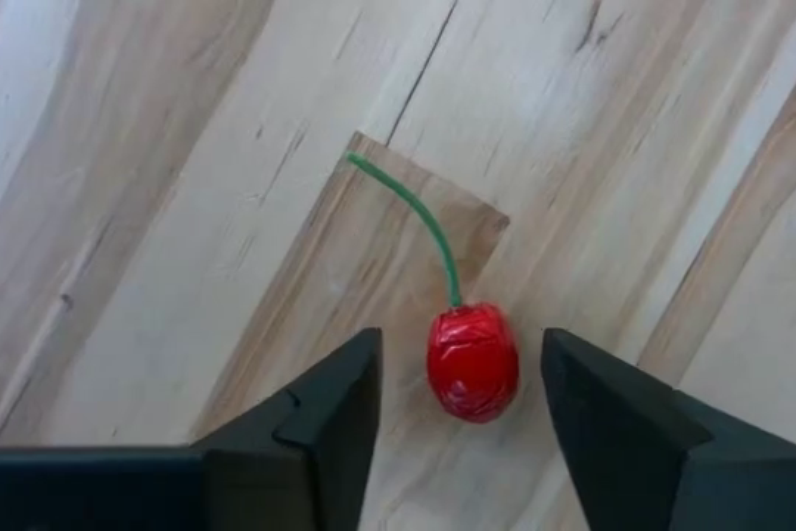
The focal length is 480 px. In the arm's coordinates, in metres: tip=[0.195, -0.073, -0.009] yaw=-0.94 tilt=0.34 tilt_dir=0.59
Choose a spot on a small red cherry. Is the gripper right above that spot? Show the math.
Small red cherry: pixel (472, 362)
Going straight down, the gripper lands at: (472, 353)
Offset right in the image ≈ -0.001 m
Offset up in the image ≈ -0.001 m
Image right, in the arm's axes = (cos(yaw), sin(yaw)) = (cos(-0.94), sin(-0.94)) = (0.590, -0.808)
Image up, in the arm's axes = (-sin(yaw), cos(yaw)) = (0.808, 0.590)
Move = offset right · image right + offset up · image up = -0.001 · (0.590, -0.808) + (-0.001) · (0.808, 0.590) = (-0.001, 0.000) m
New position = tip + move = (0.195, -0.073) + (-0.001, 0.000) = (0.194, -0.073) m
Distance to move = √((-0.001)² + 0.000²) = 0.001 m
Lined up (within 0.02 m)? 0.001 < 0.02, so yes
